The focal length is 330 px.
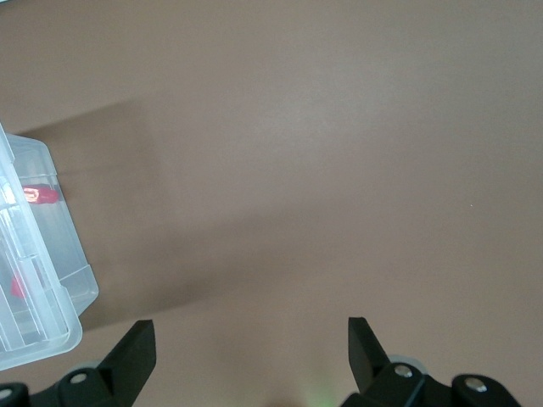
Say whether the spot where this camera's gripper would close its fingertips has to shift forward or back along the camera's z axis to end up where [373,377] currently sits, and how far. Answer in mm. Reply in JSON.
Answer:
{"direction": "back", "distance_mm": 47}

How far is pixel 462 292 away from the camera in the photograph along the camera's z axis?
657mm

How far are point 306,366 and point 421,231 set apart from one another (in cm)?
36.3

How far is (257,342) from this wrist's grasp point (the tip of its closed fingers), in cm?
56.1

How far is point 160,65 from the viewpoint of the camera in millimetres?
609

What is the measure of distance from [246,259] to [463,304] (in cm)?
45.0

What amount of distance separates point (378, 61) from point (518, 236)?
0.436 meters

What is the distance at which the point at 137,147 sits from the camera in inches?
24.91

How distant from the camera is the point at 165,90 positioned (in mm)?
617

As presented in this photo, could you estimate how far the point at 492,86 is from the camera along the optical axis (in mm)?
599

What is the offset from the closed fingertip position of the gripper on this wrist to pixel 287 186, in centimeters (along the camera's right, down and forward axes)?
(3.7, -9.4, 47.2)

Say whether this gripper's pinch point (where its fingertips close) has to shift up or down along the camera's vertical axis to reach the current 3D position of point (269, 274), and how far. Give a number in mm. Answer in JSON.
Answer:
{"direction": "down", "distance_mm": 80}

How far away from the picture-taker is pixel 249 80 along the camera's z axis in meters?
0.610

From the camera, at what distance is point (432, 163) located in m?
0.622

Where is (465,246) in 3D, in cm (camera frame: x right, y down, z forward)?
(37.8, 8.2, 64.3)

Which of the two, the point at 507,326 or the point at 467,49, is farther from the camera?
the point at 507,326

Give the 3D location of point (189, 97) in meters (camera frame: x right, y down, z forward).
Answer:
(-0.159, -0.202, 0.618)

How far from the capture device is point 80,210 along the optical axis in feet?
2.127

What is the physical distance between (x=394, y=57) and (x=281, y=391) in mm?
705

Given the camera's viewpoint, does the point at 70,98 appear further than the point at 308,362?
No

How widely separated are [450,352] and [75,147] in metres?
0.863

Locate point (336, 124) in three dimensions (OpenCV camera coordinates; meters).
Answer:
(0.118, -0.151, 0.616)

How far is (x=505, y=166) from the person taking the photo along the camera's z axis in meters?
0.619

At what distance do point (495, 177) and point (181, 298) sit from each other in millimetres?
663

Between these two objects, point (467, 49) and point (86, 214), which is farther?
point (86, 214)
